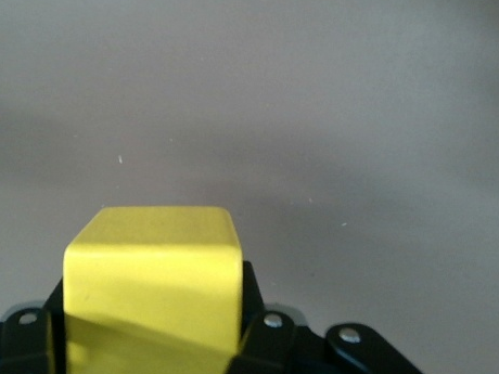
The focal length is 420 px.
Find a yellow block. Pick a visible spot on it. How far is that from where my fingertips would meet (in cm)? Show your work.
Where the fingertips would meet: pixel (164, 283), depth: about 16.4 cm
Yellow block: pixel (154, 272), depth: about 11.6 cm
Forward = object depth - fingertip depth = 11.6 - 16.4 = -4.8 cm
Right of the fingertips: about 0.0 cm
Down from the fingertips: about -2.0 cm
Total distance = sqrt(forward^2 + right^2 + down^2) = sqrt((-4.8)^2 + 0.0^2 + (-2.0)^2) = 5.2 cm
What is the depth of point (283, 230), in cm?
34.7
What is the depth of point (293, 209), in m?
0.34
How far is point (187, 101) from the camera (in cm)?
32.1
